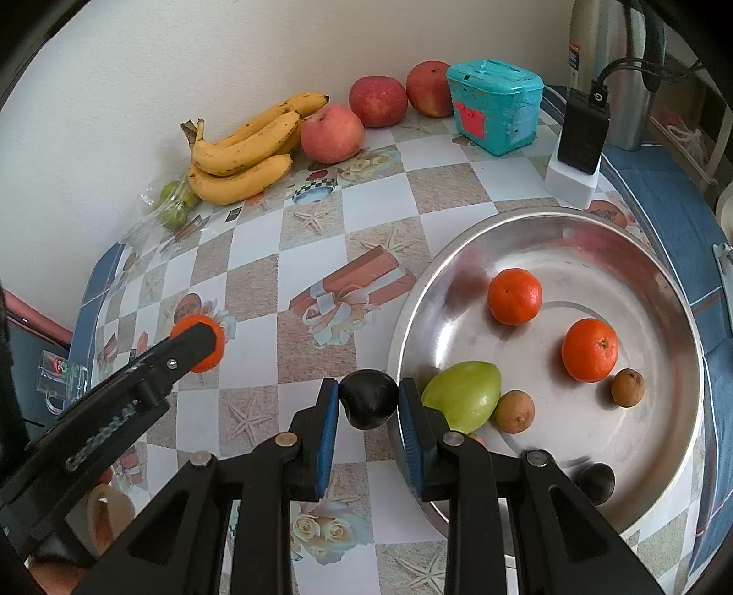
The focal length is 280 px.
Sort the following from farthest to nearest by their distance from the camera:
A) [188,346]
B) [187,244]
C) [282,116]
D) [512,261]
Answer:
[187,244] > [282,116] > [512,261] > [188,346]

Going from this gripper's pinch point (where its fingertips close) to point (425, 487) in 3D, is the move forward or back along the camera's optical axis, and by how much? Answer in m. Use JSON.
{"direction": "back", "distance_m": 0.064}

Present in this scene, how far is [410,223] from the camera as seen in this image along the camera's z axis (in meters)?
0.225

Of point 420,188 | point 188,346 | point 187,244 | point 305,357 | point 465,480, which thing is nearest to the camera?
point 465,480

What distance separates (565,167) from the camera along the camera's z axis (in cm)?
17.2

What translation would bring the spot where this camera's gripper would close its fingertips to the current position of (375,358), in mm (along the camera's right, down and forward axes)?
(6, -7, 63)

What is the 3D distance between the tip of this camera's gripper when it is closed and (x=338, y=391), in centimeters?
1.6

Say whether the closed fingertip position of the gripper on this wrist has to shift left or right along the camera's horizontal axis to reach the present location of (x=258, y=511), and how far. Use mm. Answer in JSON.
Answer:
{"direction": "left", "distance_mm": 26}

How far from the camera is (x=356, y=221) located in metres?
0.242

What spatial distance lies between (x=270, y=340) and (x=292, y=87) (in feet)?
1.182

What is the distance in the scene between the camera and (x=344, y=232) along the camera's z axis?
0.790 feet

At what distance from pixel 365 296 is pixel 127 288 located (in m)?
0.427

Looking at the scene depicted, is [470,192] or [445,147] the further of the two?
[445,147]

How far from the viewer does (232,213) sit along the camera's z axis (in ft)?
1.021

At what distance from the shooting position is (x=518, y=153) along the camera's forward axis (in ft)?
0.741

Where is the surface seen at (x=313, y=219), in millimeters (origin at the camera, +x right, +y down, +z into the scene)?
(-50, -93, 259)

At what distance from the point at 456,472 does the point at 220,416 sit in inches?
8.49

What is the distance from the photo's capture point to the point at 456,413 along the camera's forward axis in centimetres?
13.4

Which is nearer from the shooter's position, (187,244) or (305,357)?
(305,357)

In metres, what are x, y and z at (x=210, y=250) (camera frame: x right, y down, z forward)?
(-0.187, -0.078, 0.296)

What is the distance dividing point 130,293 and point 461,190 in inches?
19.17

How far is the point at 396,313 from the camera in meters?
0.200

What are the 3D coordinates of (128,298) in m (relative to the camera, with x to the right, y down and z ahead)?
(-0.382, -0.026, 0.334)

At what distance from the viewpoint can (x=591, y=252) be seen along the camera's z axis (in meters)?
0.156

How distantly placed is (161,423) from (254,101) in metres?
0.449

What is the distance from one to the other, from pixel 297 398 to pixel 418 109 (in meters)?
0.349

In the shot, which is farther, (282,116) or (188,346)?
(282,116)
